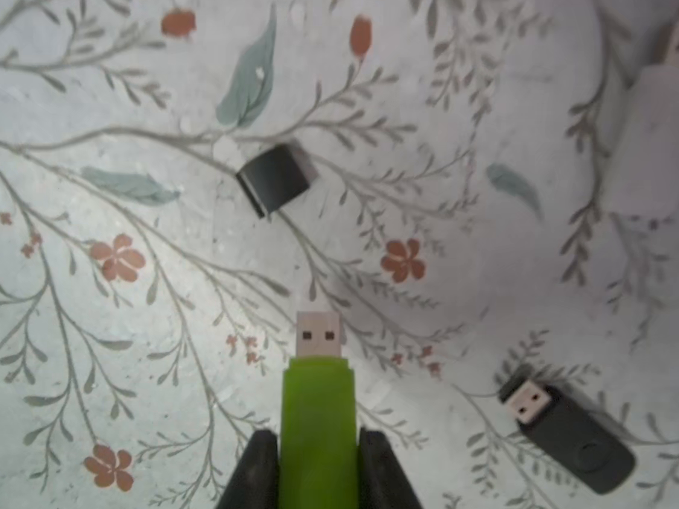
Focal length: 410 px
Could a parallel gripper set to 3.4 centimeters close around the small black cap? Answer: Yes.
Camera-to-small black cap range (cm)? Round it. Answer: 11
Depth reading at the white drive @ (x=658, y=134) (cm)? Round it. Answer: 11
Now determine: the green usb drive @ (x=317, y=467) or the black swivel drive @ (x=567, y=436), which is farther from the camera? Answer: black swivel drive
